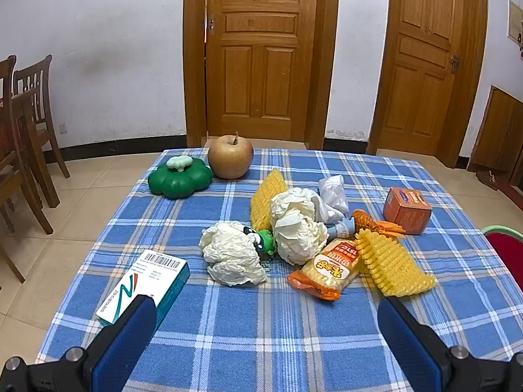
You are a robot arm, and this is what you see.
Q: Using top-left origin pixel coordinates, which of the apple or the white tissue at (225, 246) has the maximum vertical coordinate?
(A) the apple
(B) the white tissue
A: B
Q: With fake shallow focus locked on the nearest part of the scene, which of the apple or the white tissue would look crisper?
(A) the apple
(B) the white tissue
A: B
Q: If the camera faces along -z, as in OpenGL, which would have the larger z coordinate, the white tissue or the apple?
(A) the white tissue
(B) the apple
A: A
